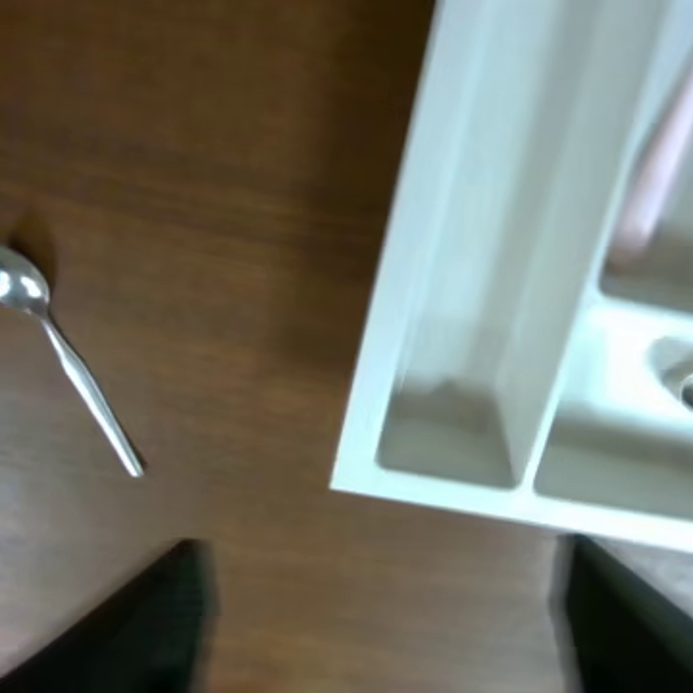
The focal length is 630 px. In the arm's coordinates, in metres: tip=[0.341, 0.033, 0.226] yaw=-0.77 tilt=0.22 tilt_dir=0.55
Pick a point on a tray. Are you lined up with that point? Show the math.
Tray: at (434, 366)
Going straight down, the gripper lands at: (363, 322)
Offset right in the picture: about 0.038 m
Offset up in the picture: about -0.035 m
Picture right, in the arm's axes = (cos(yaw), sin(yaw)) = (cos(-0.77), sin(-0.77)) = (0.718, -0.696)
Picture up, in the arm's axes = (-sin(yaw), cos(yaw)) = (0.696, 0.718)
Move = offset right * picture right + offset up * picture up = 0.038 * (0.718, -0.696) + (-0.035) * (0.696, 0.718) = (0.003, -0.052) m
Goal = tip + move = (0.341, 0.033) + (0.003, -0.052) = (0.344, -0.019) m
Distance to move = sqrt(0.003^2 + (-0.052)^2) = 0.052 m
Lined up (within 0.02 m)? 0.052 >= 0.02, so no
